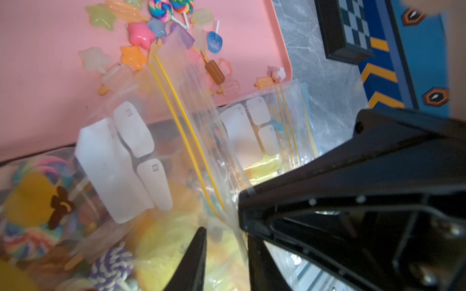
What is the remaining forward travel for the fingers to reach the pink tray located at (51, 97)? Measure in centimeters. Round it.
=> about 7 cm
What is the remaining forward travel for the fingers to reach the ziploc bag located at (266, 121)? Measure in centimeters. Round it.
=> about 10 cm
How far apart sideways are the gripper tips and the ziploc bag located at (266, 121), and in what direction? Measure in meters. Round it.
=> right by 0.04 m
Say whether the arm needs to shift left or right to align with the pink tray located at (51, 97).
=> left
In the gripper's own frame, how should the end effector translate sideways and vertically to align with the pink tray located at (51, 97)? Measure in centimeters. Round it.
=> left by 14 cm; up by 6 cm
